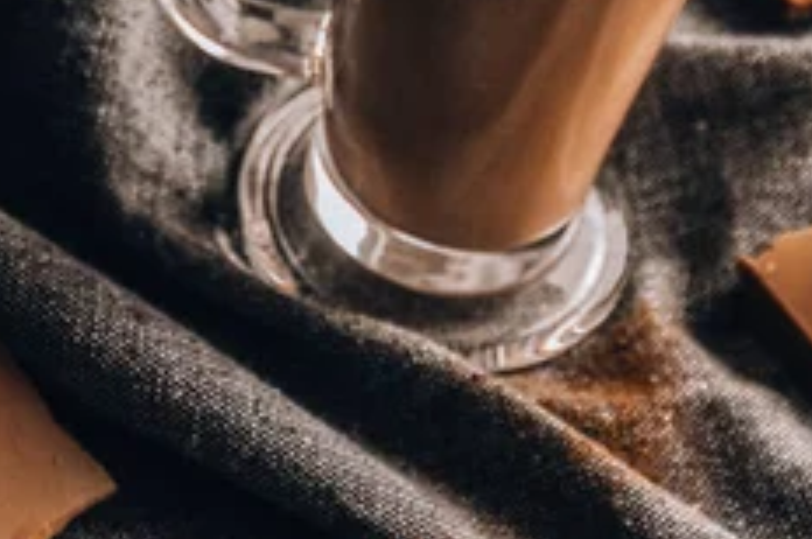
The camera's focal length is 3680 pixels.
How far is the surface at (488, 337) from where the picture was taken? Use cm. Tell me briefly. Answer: 64.6 cm, roughly.
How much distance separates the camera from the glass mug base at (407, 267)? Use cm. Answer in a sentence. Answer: That's 65.8 cm.
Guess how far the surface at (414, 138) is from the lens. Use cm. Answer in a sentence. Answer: I'd say 62.6 cm.
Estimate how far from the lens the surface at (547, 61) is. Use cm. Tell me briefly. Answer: About 59.9 cm from the camera.
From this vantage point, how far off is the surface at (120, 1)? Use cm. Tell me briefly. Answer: 64.1 cm or so.
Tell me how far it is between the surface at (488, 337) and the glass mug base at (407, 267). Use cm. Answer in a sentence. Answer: I get 2.2 cm.
